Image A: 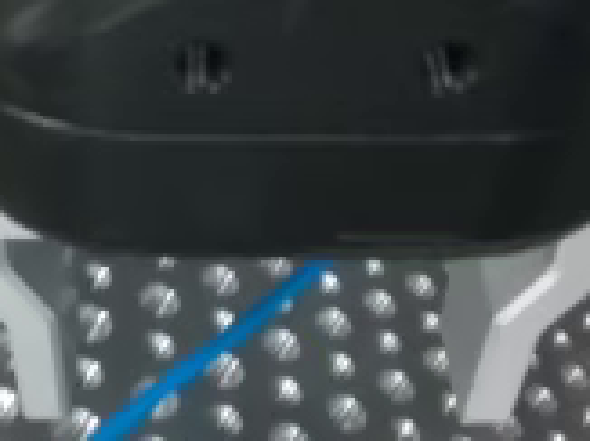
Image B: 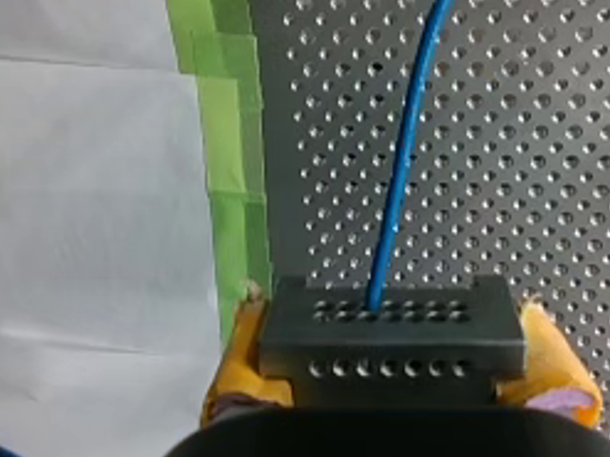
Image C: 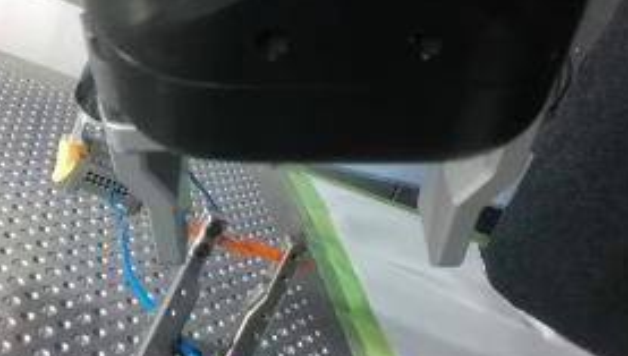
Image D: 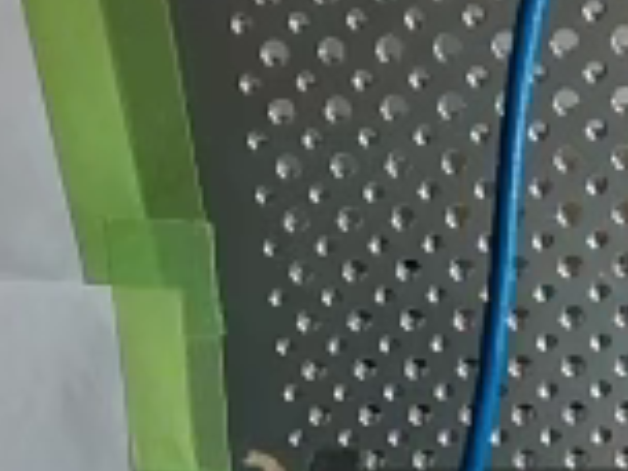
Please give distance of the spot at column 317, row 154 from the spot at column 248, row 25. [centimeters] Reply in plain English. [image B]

Approximately 9.1 cm.

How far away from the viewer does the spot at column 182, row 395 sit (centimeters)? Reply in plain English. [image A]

Maybe 20.2 cm.

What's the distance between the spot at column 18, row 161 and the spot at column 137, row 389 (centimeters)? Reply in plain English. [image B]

21.0 cm or so.

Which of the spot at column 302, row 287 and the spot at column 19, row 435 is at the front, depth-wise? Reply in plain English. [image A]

The spot at column 19, row 435, by the look of it.

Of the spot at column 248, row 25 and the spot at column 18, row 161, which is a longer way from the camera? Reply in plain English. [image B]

That would be the spot at column 18, row 161.

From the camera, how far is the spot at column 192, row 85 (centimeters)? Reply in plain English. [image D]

Roughly 45.3 cm from the viewpoint.

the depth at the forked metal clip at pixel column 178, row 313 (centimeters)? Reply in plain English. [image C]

The camera is 18.4 cm from the forked metal clip at pixel column 178, row 313.

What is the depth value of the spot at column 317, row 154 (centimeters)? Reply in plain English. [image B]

48.6 cm or so.

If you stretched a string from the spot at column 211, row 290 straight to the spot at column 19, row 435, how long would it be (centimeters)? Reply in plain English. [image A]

About 6.7 cm.

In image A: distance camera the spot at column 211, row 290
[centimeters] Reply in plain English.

23.3 cm.

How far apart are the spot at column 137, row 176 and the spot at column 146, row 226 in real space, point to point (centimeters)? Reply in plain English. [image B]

About 4.0 cm, straight-line.

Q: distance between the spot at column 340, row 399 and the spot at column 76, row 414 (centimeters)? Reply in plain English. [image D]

Straight line: 10.9 cm.

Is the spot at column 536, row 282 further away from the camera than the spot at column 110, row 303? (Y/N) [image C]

Y

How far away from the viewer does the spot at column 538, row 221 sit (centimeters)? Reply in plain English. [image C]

Approximately 85.2 cm.

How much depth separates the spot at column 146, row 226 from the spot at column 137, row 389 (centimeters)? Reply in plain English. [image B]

It's 8.8 cm farther away.

